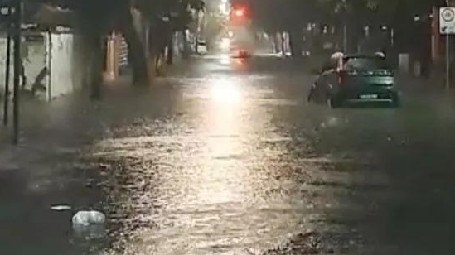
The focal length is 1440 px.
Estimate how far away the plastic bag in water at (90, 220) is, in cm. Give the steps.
Edges: (71, 219), (106, 217)
Actual size ≈ 32.5 cm
Size in pixels = √((106 − 71)² + (219 − 217)²) = 35 px
Distance = focal length × actual size / size in pixels = 1440 × 32.5 / 35 = 1337.1 cm
